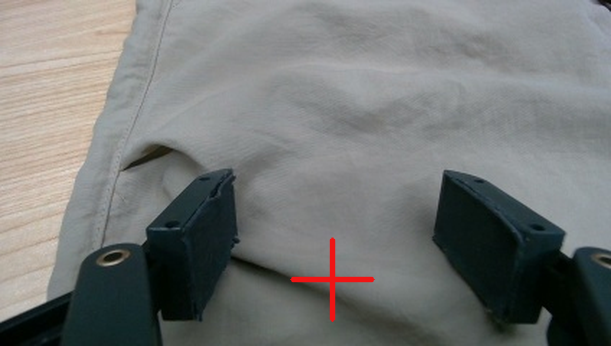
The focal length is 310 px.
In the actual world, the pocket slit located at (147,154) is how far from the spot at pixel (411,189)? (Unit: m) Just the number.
0.087
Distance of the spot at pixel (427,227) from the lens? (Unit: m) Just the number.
0.096
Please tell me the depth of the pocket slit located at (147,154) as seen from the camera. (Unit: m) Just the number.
0.104
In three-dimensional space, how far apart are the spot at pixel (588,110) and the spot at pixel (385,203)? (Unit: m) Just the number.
0.091
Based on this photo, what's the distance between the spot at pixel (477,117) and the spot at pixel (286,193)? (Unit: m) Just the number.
0.078
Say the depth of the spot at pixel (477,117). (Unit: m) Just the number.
0.116
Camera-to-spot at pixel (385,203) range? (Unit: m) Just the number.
0.097
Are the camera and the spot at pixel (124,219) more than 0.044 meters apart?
yes
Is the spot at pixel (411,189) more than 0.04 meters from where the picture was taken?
yes
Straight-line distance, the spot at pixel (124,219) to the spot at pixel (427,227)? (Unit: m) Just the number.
0.092
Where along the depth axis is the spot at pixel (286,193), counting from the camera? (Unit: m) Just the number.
0.098
